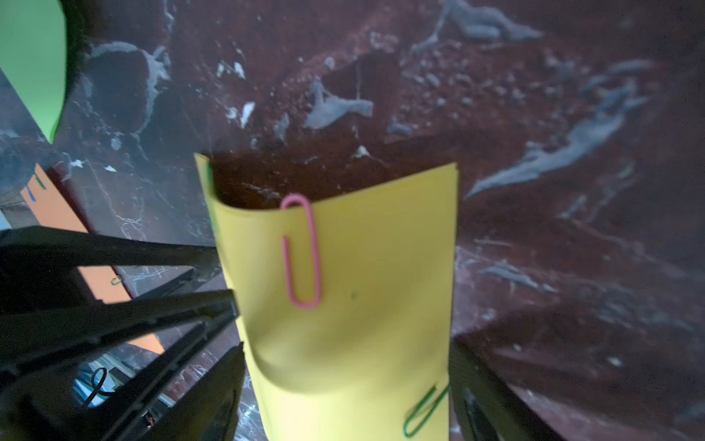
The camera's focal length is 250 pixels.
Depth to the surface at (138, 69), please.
119 mm.

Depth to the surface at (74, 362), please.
77 mm.

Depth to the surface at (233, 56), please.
92 mm.

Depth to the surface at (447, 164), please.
72 mm.

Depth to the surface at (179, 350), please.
105 mm.

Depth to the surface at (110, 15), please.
114 mm.

